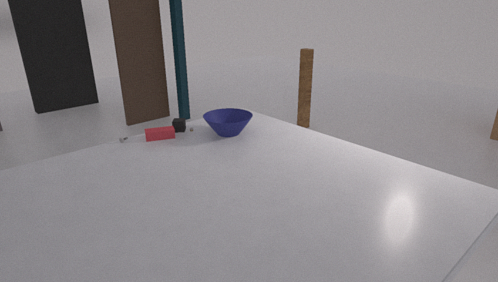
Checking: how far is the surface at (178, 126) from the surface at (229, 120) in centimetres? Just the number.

14.8

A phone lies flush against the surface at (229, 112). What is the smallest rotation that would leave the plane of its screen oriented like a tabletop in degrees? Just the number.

56

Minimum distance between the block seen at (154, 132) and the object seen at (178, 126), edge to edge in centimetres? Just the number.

0.8

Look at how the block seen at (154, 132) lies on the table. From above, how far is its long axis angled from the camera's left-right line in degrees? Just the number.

19

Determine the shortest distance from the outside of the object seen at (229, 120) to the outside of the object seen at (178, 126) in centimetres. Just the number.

6.1

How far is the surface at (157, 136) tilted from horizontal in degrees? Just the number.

90

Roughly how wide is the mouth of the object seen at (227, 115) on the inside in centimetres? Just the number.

13.7

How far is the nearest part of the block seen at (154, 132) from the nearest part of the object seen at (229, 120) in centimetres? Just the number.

8.5

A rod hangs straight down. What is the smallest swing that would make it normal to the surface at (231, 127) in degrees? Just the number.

55

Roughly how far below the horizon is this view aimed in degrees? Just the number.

22

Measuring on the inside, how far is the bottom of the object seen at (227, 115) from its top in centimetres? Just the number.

5.2

